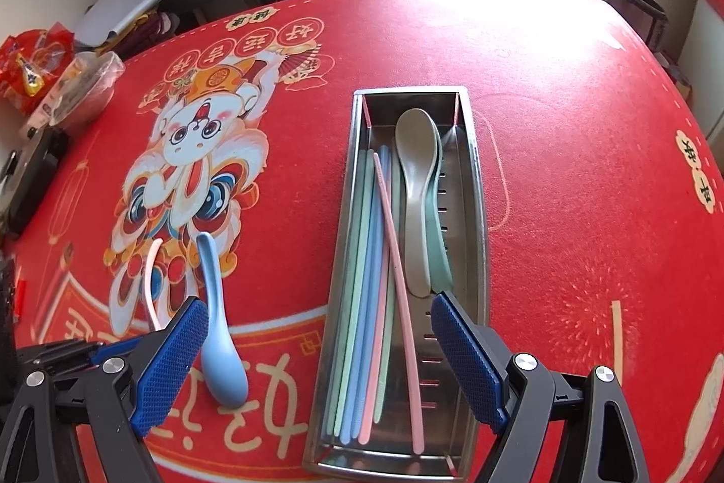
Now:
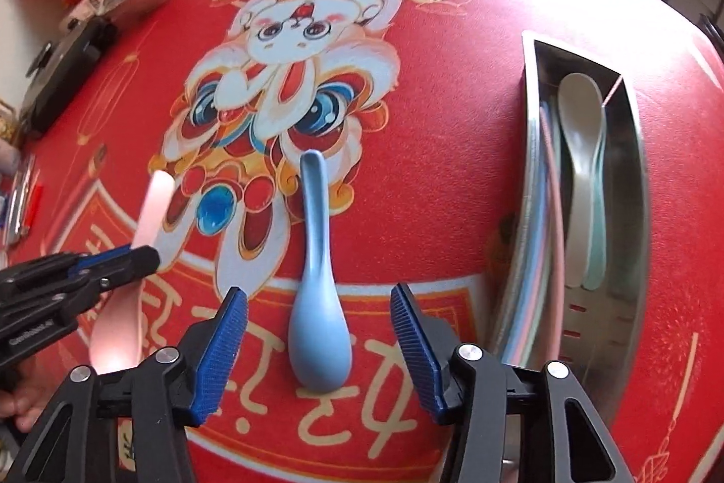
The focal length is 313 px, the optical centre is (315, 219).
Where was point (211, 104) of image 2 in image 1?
[141, 204]
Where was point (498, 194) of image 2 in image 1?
hidden
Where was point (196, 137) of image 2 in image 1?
[133, 232]
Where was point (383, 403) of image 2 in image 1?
[279, 412]
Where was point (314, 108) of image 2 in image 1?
[209, 198]
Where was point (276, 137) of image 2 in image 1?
[185, 225]
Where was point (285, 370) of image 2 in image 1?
[207, 394]
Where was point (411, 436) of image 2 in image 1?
[305, 437]
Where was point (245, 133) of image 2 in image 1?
[165, 224]
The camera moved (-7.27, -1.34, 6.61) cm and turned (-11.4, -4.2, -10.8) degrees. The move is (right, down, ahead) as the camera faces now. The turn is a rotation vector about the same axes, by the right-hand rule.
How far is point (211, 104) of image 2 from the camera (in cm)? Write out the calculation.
Same point in image 1: (141, 204)
Lens distortion: too large to triangulate
Depth: about 26.3 cm
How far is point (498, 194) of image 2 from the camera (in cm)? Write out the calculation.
Same point in image 1: hidden, so can't triangulate
Depth: about 17.1 cm
